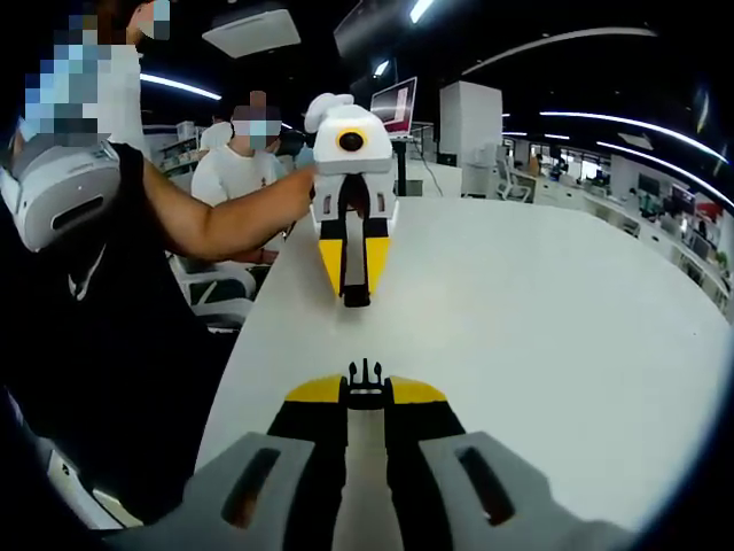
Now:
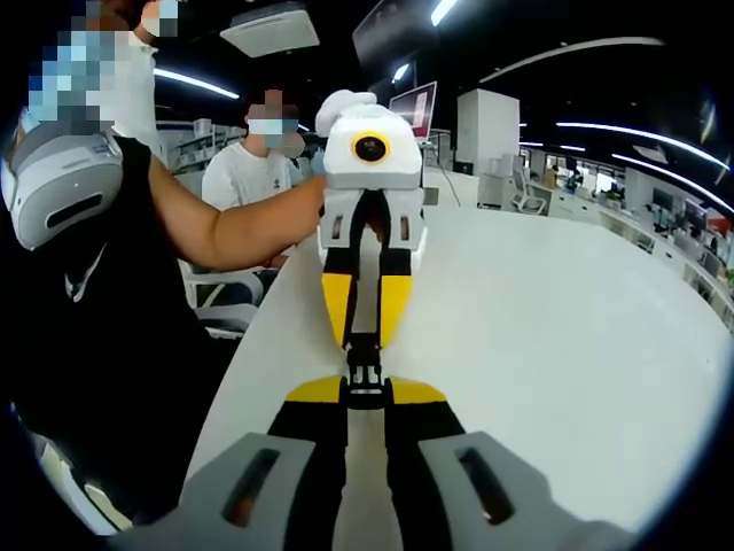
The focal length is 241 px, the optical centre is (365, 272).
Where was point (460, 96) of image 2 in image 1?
[442, 89]
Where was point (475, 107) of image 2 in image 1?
[457, 99]
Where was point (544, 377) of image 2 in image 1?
[523, 340]
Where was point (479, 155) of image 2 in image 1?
[463, 146]
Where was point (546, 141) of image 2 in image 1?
[530, 131]
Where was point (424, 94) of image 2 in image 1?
[405, 89]
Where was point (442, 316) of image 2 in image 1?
[426, 291]
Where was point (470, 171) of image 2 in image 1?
[454, 162]
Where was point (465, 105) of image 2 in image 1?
[447, 97]
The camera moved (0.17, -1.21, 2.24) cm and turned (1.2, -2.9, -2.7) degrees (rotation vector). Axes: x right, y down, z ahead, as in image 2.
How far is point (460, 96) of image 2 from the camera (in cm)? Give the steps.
Match in image 1: (442, 89)
Lens distortion: too large to triangulate
Estimated depth ≈ 396.7 cm
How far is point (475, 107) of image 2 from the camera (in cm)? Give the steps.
Match in image 1: (457, 99)
Lens distortion: too large to triangulate
Estimated depth ≈ 349.3 cm
